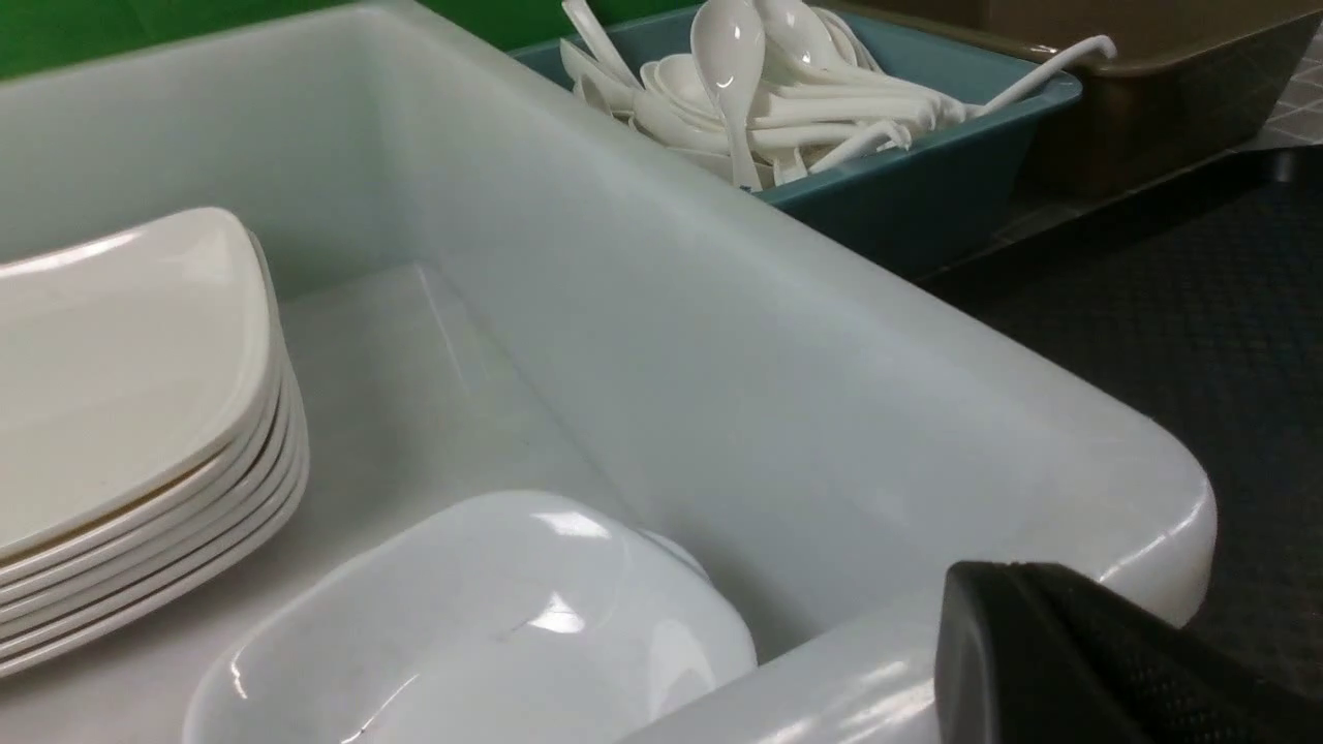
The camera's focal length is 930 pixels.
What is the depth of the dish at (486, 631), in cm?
26.2
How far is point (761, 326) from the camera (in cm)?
24.1
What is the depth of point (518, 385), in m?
0.459
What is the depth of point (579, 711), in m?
0.260
